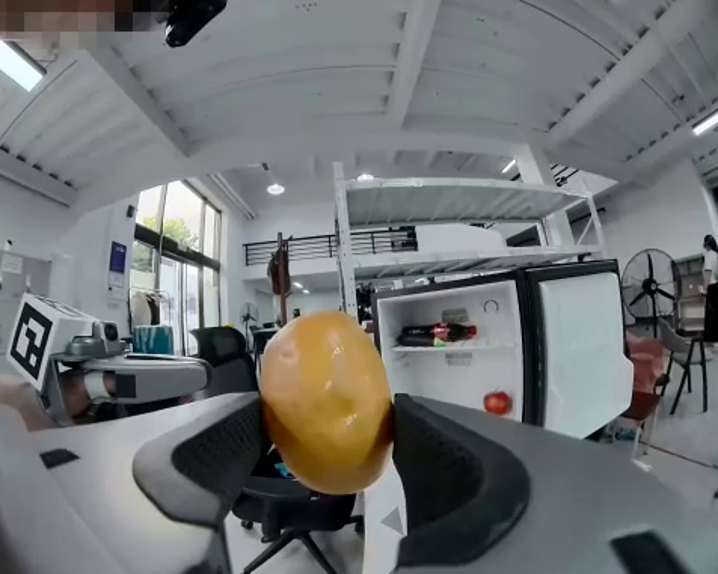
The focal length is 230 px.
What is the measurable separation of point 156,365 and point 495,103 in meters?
2.707

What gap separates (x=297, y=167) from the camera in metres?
5.182

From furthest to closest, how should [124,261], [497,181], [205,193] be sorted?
[205,193], [124,261], [497,181]

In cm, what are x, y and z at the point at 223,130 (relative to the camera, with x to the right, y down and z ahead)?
(-115.4, -140.4, 155.9)

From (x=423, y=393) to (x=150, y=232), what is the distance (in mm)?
4842

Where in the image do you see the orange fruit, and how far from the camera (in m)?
[323, 401], 0.080 m

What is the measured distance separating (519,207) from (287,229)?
621.9 cm

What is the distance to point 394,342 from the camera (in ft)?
2.406

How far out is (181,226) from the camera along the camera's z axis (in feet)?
13.549

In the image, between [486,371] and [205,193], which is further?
[205,193]

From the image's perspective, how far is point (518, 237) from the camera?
12.611 feet

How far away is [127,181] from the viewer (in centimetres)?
151.4

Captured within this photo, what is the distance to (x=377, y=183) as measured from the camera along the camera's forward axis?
113.2 centimetres

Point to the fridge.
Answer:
(492, 348)

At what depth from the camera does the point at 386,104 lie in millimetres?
1654

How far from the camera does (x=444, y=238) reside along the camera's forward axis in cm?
478.6

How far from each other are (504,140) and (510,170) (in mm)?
4191

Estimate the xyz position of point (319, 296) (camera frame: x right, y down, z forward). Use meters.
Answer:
(-1.242, 0.288, 7.051)

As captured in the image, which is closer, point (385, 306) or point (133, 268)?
point (385, 306)
